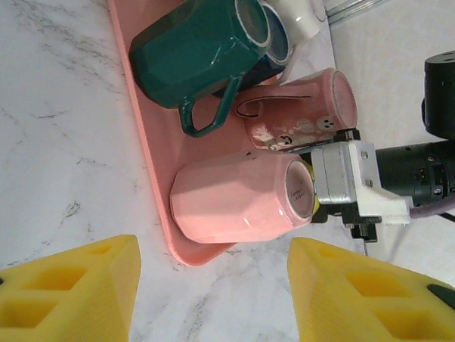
From the wrist camera's view, if the gripper slides right, is it moving toward or away from the pink face-printed mug at column 299, row 113?
[A] away from [B] toward
-> [B]
If the gripper sweeps from the far left of the camera view to the far right, does it pass the pink face-printed mug at column 299, row 113 after or before passing its current position?
[A] before [B] after
-> [B]
If a flashlight at the dark green mug at column 200, row 50 were aimed straight at the navy mug at column 270, row 65, which way across the photo would its beam point, right or left?
[A] left [B] right
-> [B]
To focus on the dark green mug at column 200, row 50 instead of the pink face-printed mug at column 299, row 113, should a photographer set the lens nearer or farther?
[A] nearer [B] farther
-> [A]
